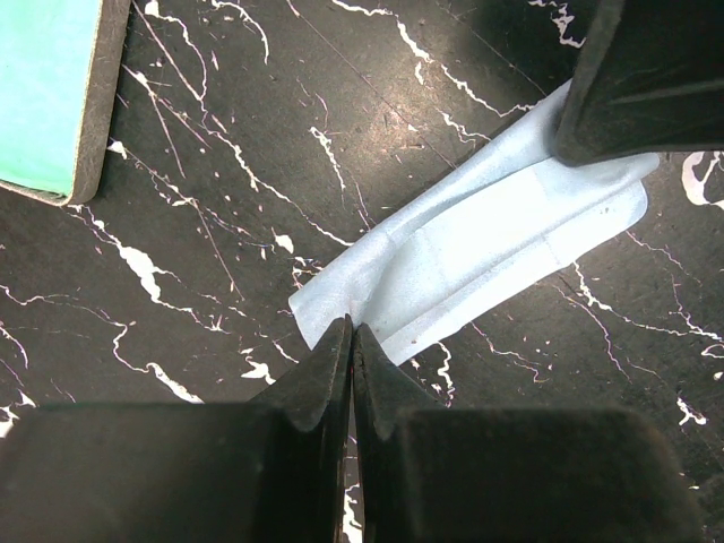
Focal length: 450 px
[request] Estimate the camera's range to pixel 570,145. Answer in a sentence.
[reply] The z-distance from the camera to pixel 570,145 is 5.8 in.
[request] Pixel 404,292 further away than pixel 195,365? Return a boolean.
[reply] false
[request] What's the camera depth reading for pixel 579,347? Answer in a sentence.
[reply] Along the camera's viewing axis, pixel 579,347 is 7.3 in out.
[request] How far does the camera sit from pixel 79,197? Answer in a sentence.
[reply] The depth of pixel 79,197 is 7.2 in.
